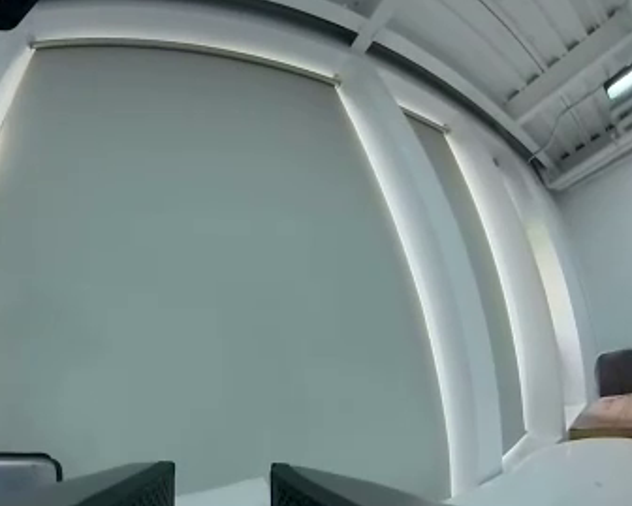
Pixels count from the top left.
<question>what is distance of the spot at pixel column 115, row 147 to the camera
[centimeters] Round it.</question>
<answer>Approximately 77 cm.</answer>
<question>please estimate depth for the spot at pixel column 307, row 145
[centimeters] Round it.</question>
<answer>Around 123 cm.</answer>
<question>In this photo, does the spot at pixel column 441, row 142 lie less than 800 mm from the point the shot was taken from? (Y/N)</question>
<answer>N</answer>
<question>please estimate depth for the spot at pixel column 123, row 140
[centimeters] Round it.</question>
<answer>Close to 80 cm.</answer>
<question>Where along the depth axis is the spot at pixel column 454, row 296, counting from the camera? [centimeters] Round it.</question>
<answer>It's roughly 103 cm from the lens.</answer>
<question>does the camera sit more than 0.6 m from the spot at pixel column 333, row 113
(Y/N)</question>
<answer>Y</answer>
